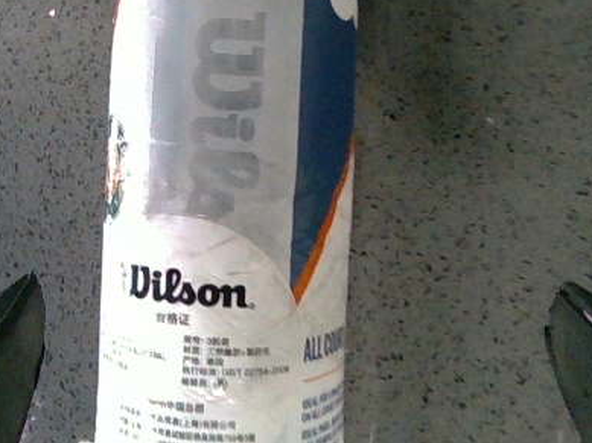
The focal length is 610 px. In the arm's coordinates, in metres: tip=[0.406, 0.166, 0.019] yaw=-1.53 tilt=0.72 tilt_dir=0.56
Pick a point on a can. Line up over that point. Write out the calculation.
Can: at (232, 79)
Where the gripper would land: (352, 268)
Offset right in the picture: about -0.022 m
Offset up in the picture: about 0.044 m
Picture right, in the arm's axes = (cos(yaw), sin(yaw)) = (cos(-1.53), sin(-1.53)) = (0.041, -0.999)
Picture up, in the arm's axes = (-sin(yaw), cos(yaw)) = (0.999, 0.041)
Move = offset right * picture right + offset up * picture up = -0.022 * (0.041, -0.999) + 0.044 * (0.999, 0.041) = (0.043, 0.024) m
Goal = tip + move = (0.406, 0.166) + (0.043, 0.024) = (0.449, 0.190) m
Length of the move = sqrt(0.043^2 + 0.024^2) = 0.049 m
Already lined up (within 0.02 m)? 0.049 >= 0.02, so no
